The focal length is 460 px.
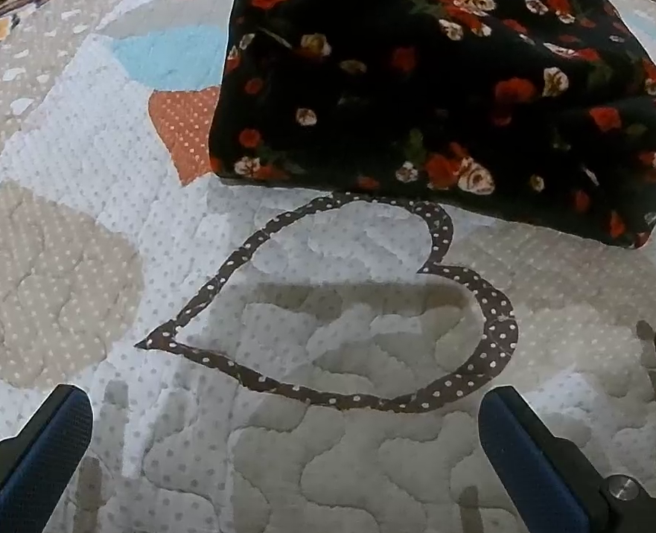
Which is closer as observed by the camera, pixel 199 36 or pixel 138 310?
pixel 138 310

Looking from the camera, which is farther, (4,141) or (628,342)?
(4,141)

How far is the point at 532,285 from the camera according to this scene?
17.4cm

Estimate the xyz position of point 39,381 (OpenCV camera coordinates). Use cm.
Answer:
(-9.3, 3.9, 12.4)

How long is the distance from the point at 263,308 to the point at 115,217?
76 mm

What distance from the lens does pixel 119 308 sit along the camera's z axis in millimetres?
148

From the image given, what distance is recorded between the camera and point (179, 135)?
0.21 m

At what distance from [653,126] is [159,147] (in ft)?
0.73

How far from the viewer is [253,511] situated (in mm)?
113

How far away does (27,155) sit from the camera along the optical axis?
191 mm

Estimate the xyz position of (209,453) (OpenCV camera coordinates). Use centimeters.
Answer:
(-3.3, 5.5, 12.2)

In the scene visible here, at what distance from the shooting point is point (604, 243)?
19.4 cm

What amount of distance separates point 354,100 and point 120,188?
0.352 ft

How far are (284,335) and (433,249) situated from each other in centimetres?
7.1

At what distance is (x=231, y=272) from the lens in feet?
0.54

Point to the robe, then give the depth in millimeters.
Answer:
[439, 70], 150 millimeters

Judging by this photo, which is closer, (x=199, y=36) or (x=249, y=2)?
(x=249, y=2)

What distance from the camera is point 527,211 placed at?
18.4 centimetres
